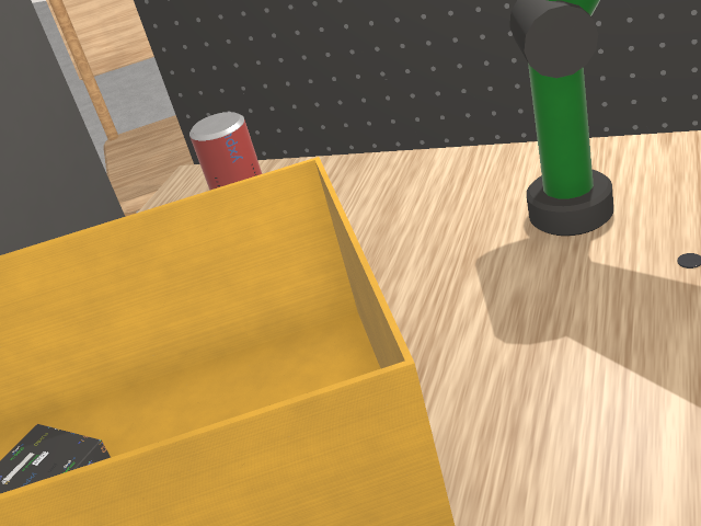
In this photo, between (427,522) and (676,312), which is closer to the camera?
(427,522)

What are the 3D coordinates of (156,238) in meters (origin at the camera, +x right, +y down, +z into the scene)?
(-0.168, -0.021, 0.735)

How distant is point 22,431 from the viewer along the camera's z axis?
2.580 ft

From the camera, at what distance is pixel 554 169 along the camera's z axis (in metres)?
0.827

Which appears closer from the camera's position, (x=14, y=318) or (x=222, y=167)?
(x=14, y=318)

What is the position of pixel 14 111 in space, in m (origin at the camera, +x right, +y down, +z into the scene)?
(-0.437, -0.198, 1.108)

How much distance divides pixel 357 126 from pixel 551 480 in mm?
656

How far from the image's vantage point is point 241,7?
109.7 centimetres

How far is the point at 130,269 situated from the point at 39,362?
0.126 metres

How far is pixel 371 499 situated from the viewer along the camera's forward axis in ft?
1.733

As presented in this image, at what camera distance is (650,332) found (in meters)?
0.707

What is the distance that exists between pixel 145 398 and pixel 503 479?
346 millimetres

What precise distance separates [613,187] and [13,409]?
25.23 inches

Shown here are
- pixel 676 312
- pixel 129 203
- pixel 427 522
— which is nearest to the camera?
pixel 427 522

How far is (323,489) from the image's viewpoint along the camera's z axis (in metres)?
0.515

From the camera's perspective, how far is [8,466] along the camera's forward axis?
706 millimetres

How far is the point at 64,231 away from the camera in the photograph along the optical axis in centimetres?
119.2

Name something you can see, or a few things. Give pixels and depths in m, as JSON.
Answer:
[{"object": "coin", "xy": [689, 260], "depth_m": 0.770}]
